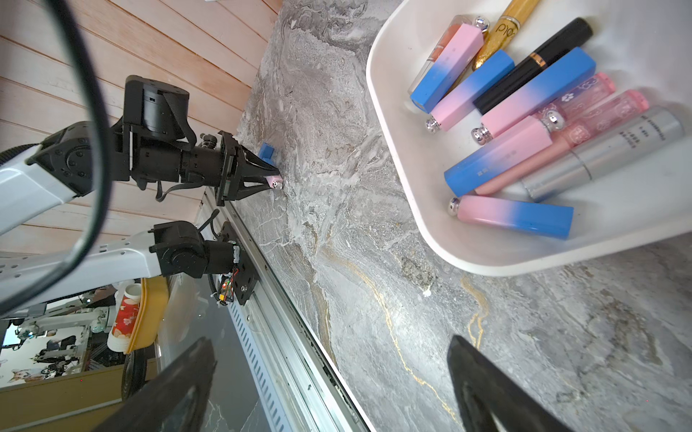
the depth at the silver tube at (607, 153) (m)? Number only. 0.155
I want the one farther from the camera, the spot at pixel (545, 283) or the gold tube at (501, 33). gold tube at (501, 33)
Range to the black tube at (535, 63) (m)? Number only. 0.192
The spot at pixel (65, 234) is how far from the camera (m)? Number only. 0.580
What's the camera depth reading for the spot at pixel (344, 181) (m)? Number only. 0.343
